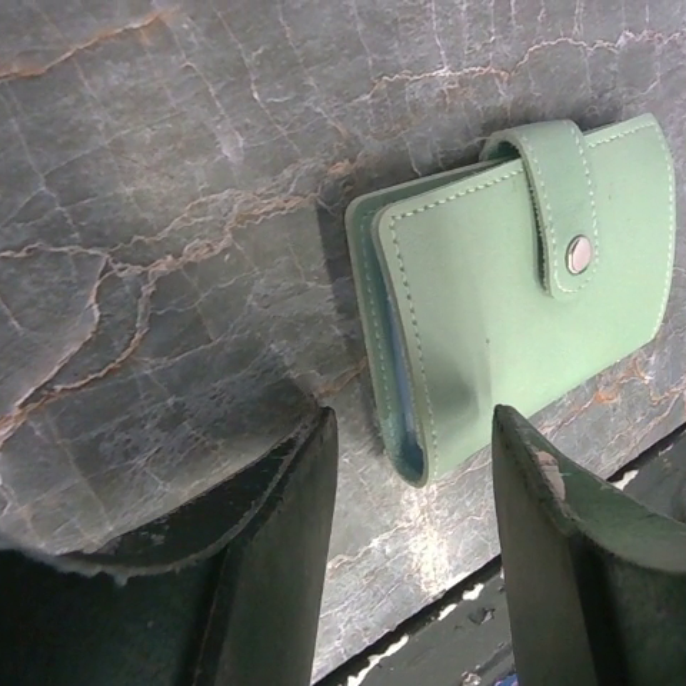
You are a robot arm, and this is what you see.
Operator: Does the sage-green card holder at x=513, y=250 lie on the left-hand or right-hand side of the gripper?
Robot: My answer: right.
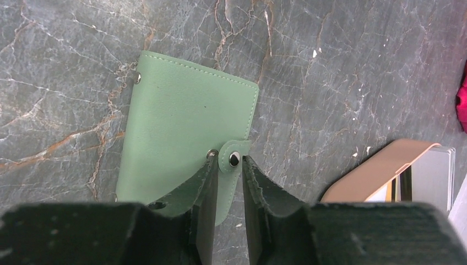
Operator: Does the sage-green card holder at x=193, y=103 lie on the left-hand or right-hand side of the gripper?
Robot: My answer: left.
